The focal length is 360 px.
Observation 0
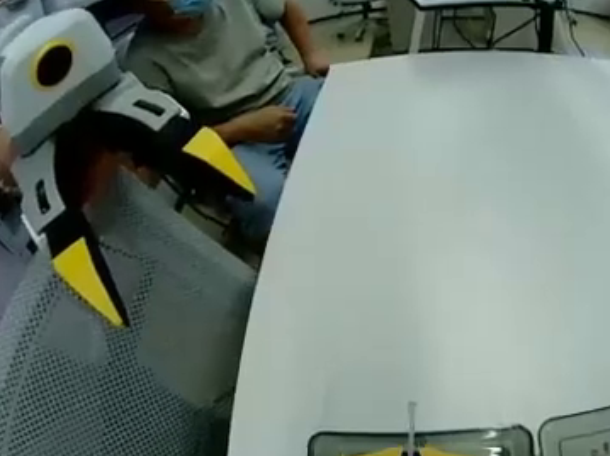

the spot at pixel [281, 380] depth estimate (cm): 24
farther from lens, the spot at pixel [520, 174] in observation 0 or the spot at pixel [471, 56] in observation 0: spot at pixel [471, 56] in observation 0
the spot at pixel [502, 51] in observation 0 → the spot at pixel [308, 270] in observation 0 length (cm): 54
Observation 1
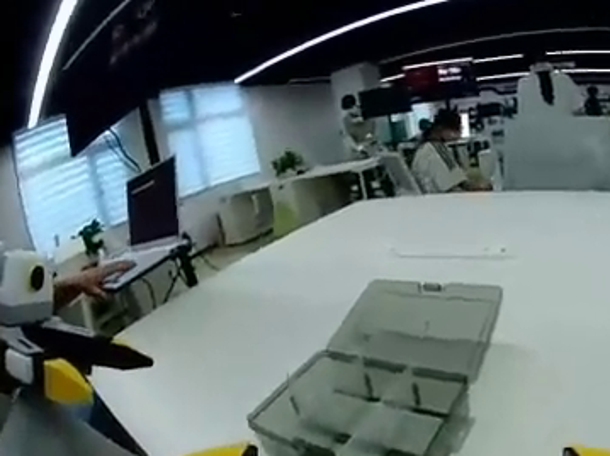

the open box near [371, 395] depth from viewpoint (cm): 32
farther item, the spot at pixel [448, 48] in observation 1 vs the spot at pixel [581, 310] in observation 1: spot at pixel [448, 48] in observation 1
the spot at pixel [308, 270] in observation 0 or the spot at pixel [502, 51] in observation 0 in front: spot at pixel [308, 270] in observation 0
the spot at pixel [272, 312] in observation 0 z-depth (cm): 28
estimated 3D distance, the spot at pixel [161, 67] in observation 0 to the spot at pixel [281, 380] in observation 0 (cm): 83
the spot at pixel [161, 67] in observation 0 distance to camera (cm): 79
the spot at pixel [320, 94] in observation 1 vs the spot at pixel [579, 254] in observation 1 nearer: spot at pixel [579, 254] in observation 1
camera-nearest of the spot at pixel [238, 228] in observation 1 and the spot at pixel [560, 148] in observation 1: spot at pixel [560, 148] in observation 1
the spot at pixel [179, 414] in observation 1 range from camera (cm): 39
